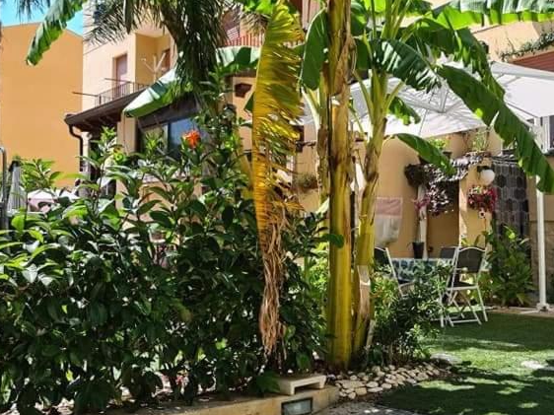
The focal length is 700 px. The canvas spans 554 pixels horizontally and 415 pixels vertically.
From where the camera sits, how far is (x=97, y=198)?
4456mm

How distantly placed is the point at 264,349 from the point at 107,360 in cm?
118

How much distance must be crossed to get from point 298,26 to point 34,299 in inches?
106

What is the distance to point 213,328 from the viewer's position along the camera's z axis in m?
4.77

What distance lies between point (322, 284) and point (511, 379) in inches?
75.2

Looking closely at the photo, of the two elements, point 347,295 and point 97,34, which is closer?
point 347,295

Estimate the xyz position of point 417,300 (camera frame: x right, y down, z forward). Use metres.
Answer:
(1.28, 0.84, 6.30)

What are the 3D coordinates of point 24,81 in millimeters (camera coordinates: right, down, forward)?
(-11611, -5824, 33520)

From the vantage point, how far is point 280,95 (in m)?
4.85

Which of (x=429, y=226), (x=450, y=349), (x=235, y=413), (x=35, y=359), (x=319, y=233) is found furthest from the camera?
(x=429, y=226)

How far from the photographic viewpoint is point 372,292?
20.6ft

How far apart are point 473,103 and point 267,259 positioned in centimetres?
230

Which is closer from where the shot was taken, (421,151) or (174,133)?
(421,151)

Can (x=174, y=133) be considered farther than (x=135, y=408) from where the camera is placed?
Yes

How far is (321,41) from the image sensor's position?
543 centimetres

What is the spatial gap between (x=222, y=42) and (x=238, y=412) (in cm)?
338

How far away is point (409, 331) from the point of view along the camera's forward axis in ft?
20.4

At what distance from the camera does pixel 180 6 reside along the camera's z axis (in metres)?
6.03

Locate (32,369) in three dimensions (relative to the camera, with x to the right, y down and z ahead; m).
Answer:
(-1.31, 0.87, 3.88)

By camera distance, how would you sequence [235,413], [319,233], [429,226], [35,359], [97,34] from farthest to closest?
[97,34]
[429,226]
[319,233]
[235,413]
[35,359]

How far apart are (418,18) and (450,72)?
121 centimetres

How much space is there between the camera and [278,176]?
4.85m

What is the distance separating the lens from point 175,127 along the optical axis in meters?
17.4
